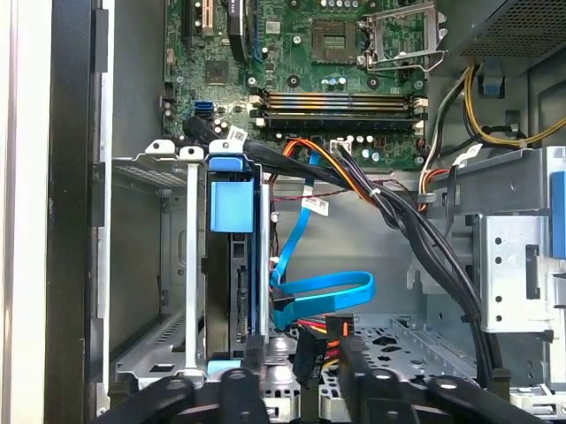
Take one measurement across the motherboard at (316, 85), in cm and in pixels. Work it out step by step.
Actual size ≈ 24.0 cm
Edges: (164, 85), (424, 85)
Apparent size = 424 − 164 = 260 px
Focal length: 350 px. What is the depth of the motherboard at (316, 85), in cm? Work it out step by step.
Distance from the camera = focal length × actual size / apparent size = 350 × 24.0 / 260 = 32.3 cm
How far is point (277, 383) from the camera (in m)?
0.183
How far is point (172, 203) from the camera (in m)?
0.335
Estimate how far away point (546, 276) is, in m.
0.182
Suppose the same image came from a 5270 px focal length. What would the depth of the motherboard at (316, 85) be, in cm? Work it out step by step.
Distance from the camera = focal length × actual size / apparent size = 5270 × 24.0 / 260 = 486.5 cm
